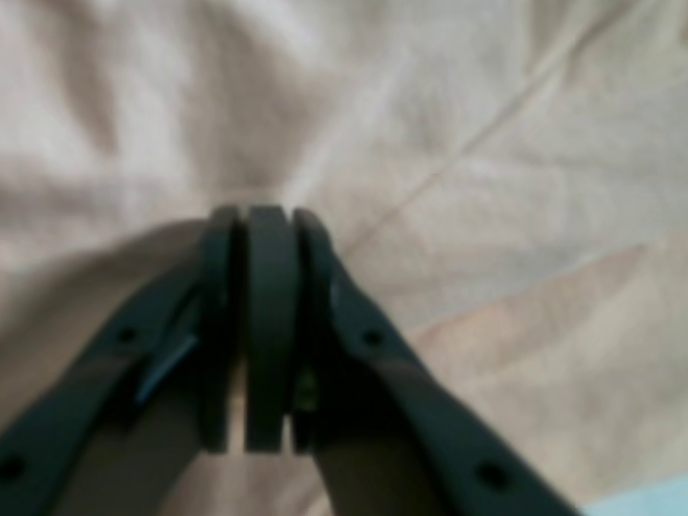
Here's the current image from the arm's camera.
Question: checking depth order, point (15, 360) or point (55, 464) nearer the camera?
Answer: point (55, 464)

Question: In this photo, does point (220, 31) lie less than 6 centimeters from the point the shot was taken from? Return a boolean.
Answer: false

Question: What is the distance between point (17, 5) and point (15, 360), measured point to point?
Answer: 7.7 centimeters

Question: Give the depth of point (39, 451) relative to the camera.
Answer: 5.9 centimeters

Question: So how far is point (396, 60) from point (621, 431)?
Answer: 11.4 centimeters

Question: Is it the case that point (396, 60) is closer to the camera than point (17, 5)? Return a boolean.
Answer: false

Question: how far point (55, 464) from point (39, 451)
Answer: 0.3 centimeters

